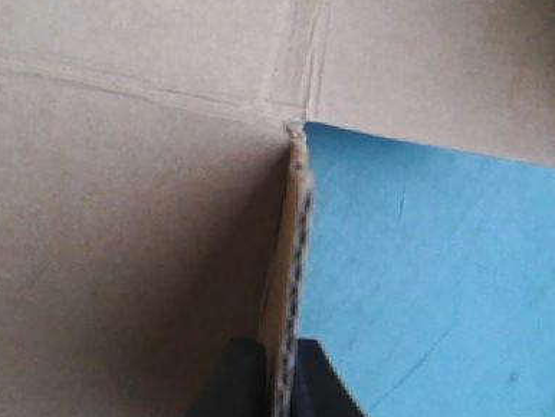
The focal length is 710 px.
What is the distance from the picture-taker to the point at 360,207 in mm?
238

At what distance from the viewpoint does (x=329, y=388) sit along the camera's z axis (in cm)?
10.1

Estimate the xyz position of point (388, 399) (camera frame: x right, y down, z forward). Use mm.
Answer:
(38, 65, 245)

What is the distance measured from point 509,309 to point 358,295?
0.193 ft

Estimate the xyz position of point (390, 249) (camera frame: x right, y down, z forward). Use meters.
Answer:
(0.038, 0.014, 0.242)

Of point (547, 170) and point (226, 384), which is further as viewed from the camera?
point (547, 170)

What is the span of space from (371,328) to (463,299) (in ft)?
0.117

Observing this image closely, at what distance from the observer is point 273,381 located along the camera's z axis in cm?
10.7

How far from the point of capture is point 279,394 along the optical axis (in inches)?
4.08

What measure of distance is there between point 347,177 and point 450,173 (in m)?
0.038

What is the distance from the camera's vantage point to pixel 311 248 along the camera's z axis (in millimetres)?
233

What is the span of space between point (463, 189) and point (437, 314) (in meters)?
0.044

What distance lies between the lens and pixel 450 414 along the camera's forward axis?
0.830 ft

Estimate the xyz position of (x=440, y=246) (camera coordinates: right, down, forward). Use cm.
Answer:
(5.6, 1.3, 24.7)

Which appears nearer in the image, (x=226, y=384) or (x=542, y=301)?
(x=226, y=384)

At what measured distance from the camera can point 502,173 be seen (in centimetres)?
25.3

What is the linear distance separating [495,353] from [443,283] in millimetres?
33

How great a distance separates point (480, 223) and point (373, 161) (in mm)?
47

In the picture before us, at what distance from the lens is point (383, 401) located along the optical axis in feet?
0.804

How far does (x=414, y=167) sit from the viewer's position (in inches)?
9.54

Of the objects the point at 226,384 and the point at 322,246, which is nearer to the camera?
the point at 226,384
